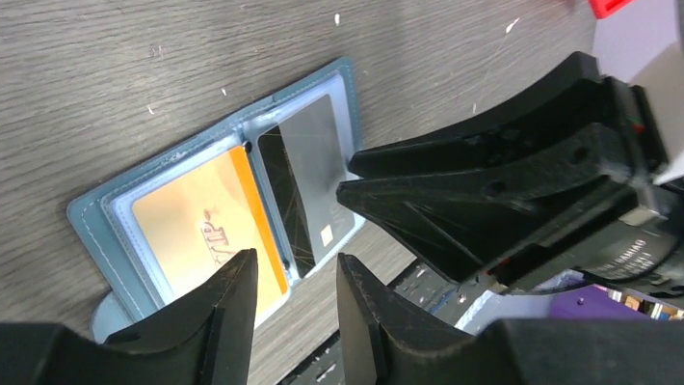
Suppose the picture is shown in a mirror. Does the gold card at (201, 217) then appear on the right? yes
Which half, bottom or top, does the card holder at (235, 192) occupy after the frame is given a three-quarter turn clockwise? bottom
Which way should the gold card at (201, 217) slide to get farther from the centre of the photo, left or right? left
